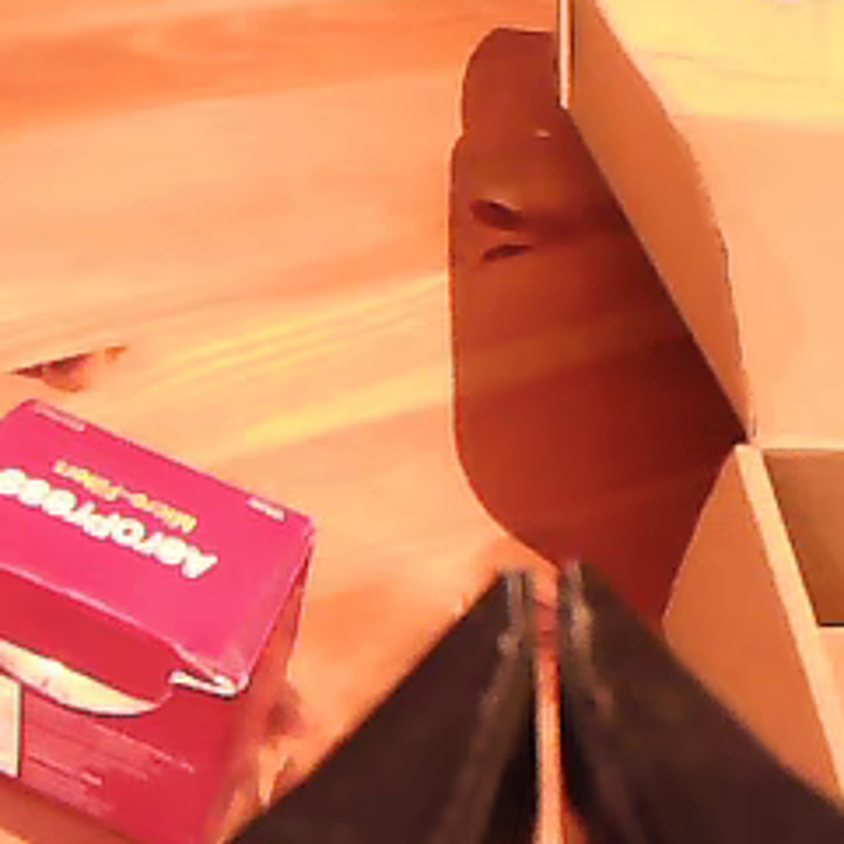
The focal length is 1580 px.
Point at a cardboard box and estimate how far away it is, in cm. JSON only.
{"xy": [106, 597], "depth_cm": 28.1}
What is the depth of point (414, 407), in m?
0.420
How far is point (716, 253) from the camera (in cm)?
36.7
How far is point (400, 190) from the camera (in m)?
0.486
